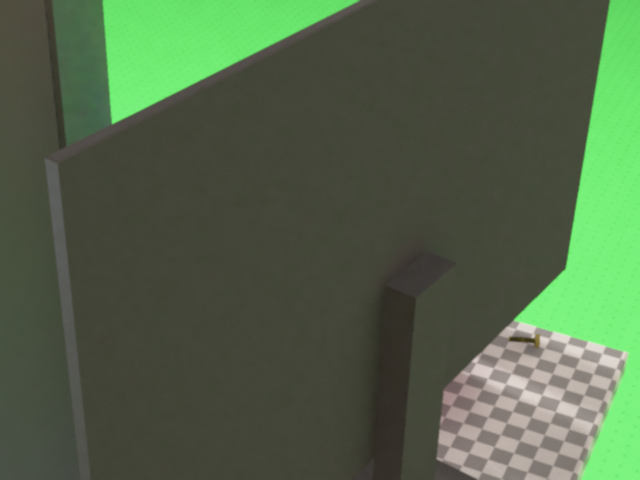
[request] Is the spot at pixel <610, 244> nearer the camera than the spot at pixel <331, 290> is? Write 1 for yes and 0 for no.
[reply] 0
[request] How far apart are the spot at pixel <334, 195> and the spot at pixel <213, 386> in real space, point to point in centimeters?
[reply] ~13.8cm
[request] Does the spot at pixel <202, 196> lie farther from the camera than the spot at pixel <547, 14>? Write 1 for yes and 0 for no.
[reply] 0
